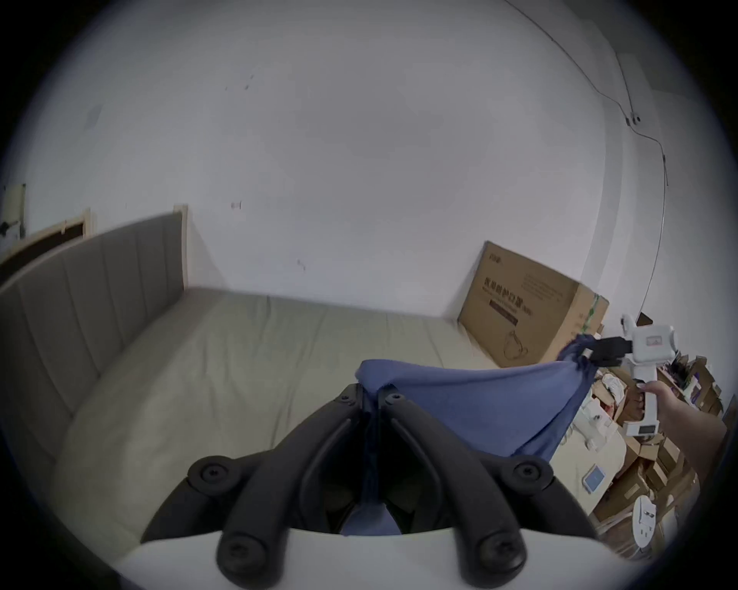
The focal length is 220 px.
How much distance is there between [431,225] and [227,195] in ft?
3.102

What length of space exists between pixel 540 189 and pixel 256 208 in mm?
1610

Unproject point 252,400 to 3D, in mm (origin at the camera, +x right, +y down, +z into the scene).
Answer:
(-284, 256, 446)

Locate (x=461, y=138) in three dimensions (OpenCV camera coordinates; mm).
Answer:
(447, -768, 822)

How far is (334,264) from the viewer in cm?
97.6

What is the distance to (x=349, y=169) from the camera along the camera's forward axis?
816 millimetres

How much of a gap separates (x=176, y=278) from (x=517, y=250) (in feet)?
6.070

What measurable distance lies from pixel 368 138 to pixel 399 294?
760 mm

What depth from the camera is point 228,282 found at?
898 mm

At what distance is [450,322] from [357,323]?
57.7 cm

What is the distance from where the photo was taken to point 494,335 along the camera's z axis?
3.117ft

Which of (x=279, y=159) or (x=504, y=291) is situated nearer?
(x=279, y=159)

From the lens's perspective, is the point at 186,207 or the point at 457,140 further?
the point at 457,140

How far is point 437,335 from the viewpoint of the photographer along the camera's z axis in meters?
0.997

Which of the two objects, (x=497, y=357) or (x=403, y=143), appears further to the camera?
(x=497, y=357)

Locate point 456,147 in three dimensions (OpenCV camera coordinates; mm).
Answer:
(418, -715, 841)

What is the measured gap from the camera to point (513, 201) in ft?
3.317

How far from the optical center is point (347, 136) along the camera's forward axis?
75.2 centimetres

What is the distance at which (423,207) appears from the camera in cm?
94.8

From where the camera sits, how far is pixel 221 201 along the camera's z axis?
74.6cm

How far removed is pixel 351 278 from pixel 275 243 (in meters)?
0.387
